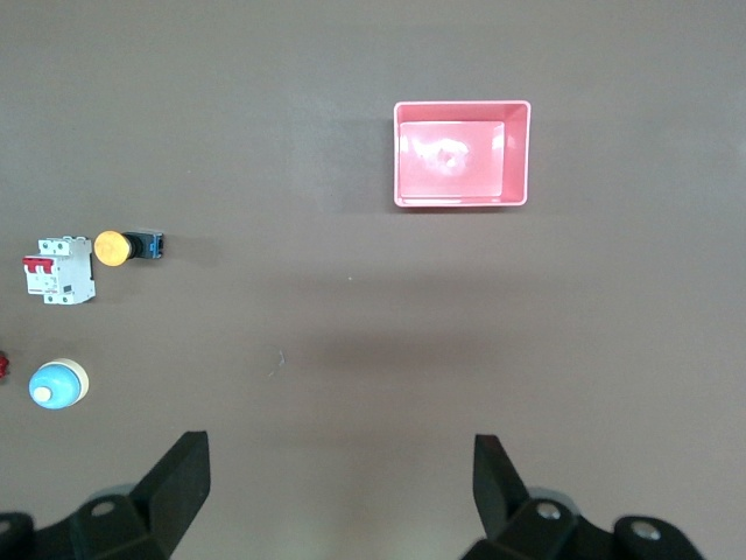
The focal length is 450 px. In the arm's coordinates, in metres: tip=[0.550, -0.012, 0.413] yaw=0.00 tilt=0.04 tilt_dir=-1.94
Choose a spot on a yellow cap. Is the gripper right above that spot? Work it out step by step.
Yellow cap: at (112, 247)
Going straight down, the gripper lands at: (368, 279)
Error right in the picture ≈ -0.278 m
Error up in the picture ≈ 0.050 m
Picture right, in the arm's axes = (cos(yaw), sin(yaw)) = (cos(0.00), sin(0.00)) = (1.000, 0.000)
Picture up, in the arm's axes = (-sin(yaw), cos(yaw)) = (0.000, 1.000)
Move = error right · picture right + error up · picture up = -0.278 · (1.000, 0.000) + 0.050 · (0.000, 1.000) = (-0.278, 0.050) m
Target = tip + move = (0.550, -0.012) + (-0.278, 0.050) = (0.272, 0.038) m
Length of the move = √((-0.278)² + 0.050²) = 0.282 m
Lined up (within 0.02 m)? 0.282 ≥ 0.02, so no
